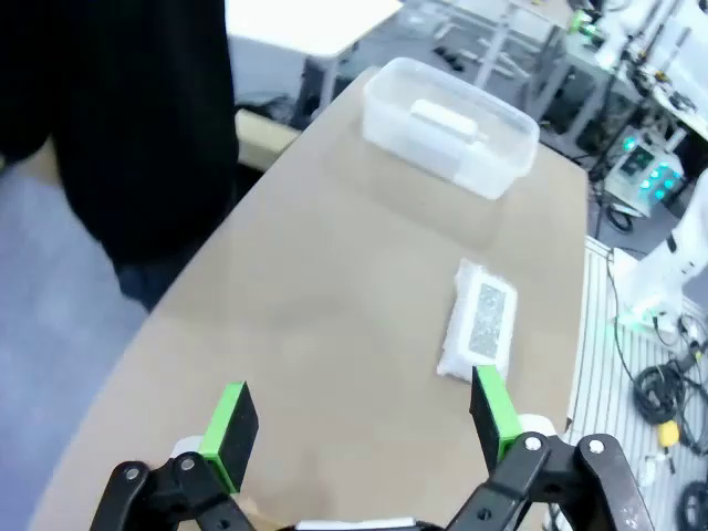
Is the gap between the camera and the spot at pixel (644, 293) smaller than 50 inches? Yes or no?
Yes
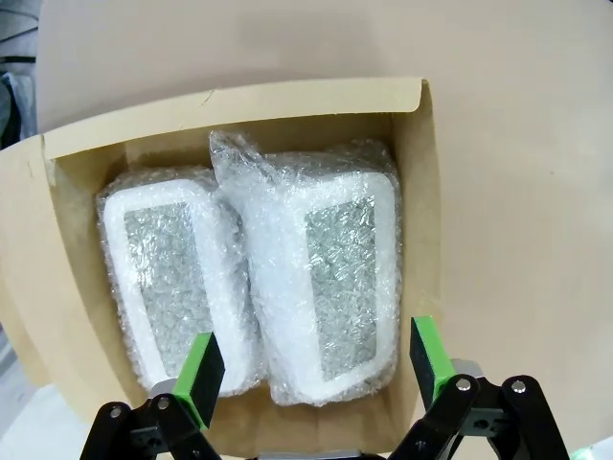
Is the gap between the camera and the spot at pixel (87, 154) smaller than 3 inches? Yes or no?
No
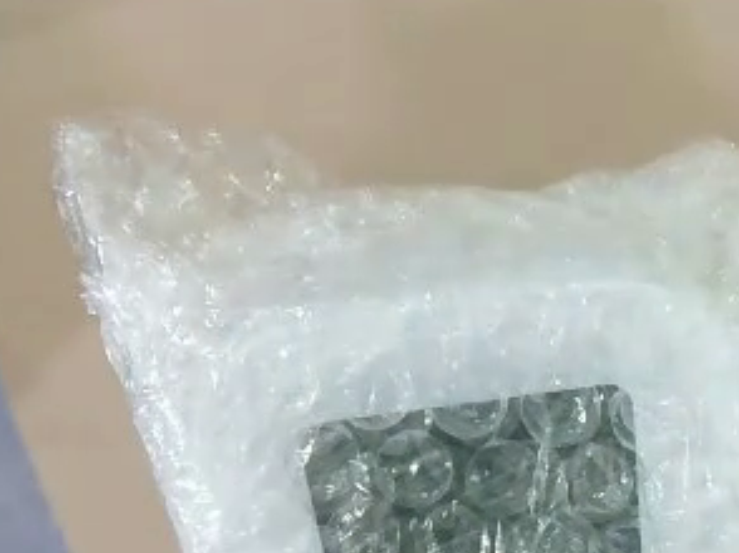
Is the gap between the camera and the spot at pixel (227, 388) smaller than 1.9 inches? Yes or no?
No
